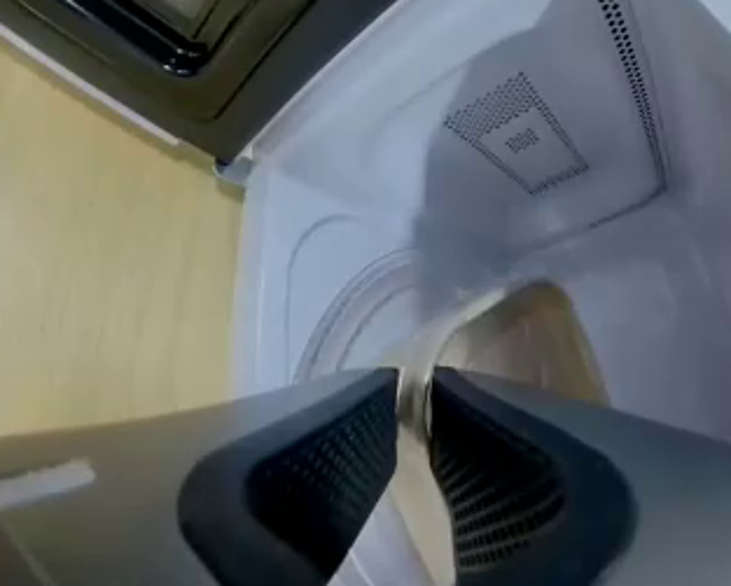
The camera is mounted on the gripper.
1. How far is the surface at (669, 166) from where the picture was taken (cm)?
18.4
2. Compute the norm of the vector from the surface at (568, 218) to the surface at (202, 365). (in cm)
30.2
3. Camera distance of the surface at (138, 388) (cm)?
15.8
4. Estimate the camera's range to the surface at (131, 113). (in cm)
16.1
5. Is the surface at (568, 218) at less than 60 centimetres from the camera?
yep
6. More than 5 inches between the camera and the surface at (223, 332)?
yep
